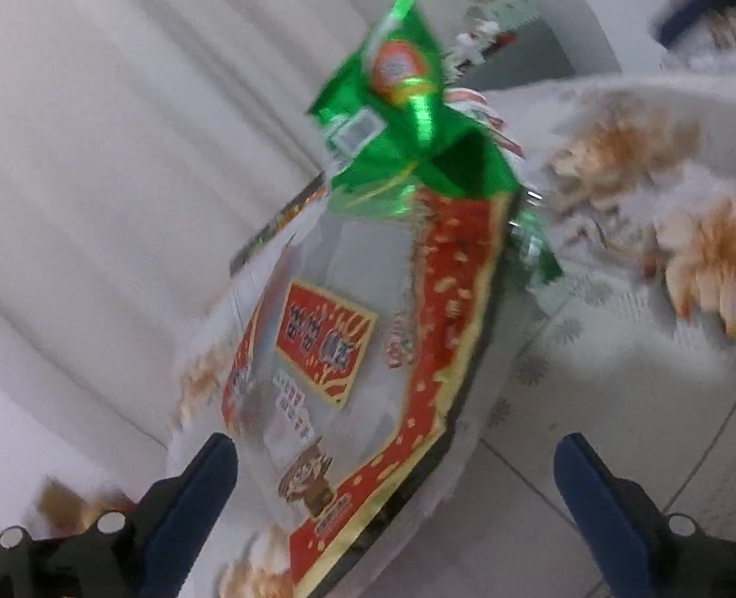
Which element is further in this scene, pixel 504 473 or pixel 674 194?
pixel 674 194

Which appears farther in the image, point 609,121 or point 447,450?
point 609,121

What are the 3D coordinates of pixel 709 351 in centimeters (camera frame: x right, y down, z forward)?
(12.8, 1.7, 11.2)

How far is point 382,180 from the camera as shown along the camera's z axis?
0.251m

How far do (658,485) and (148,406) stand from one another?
4.650 feet

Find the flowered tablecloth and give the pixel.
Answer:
[689,387]

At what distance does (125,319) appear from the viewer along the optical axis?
1100 mm

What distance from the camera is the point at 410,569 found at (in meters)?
0.137

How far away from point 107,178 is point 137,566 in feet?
4.020

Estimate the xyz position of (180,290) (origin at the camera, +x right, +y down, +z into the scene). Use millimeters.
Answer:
(-563, -32, 1135)

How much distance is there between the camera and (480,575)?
0.118 metres

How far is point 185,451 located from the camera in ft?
1.142

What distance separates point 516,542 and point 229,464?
102mm

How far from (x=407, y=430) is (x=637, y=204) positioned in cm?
17.4

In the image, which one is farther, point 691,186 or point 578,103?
point 578,103

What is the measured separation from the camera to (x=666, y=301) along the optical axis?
0.139m

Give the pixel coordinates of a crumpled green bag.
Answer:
(411,116)

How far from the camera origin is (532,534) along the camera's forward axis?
11.7cm

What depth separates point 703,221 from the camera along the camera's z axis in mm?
146
